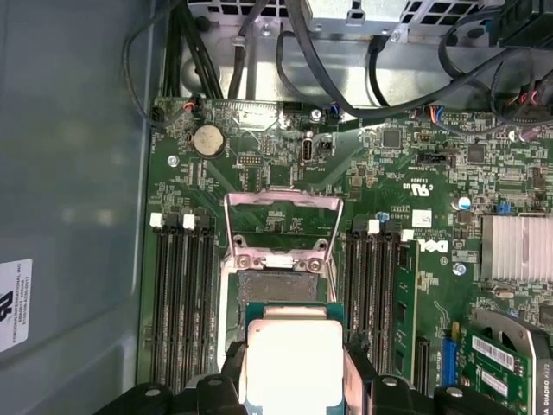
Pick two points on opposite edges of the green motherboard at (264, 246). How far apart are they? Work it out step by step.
Actual span ≈ 22.5 cm
Opposite edges: (144, 242), (480, 255)
Apparent span = sqrt((480 - 144)^2 + (255 - 242)^2) = 336 px
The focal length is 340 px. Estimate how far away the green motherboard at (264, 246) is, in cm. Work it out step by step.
Distance = focal length * actual span / apparent span = 340 * 22.5 / 336 = 22.8 cm
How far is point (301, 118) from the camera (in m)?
0.233
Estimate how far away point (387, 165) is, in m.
0.232
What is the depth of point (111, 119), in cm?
18.1
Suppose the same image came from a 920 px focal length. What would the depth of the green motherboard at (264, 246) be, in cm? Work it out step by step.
Distance = focal length * actual span / apparent span = 920 * 22.5 / 336 = 61.6 cm
